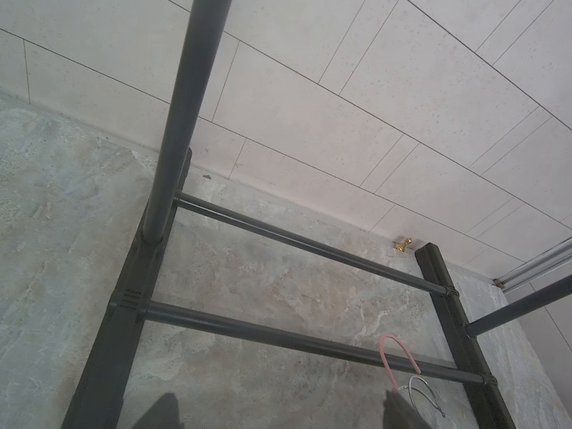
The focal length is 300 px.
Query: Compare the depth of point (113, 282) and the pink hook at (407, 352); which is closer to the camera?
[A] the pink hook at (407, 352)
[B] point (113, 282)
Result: B
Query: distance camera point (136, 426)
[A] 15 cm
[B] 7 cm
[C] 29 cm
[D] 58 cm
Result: B
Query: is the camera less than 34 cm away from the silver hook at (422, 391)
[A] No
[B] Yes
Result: A
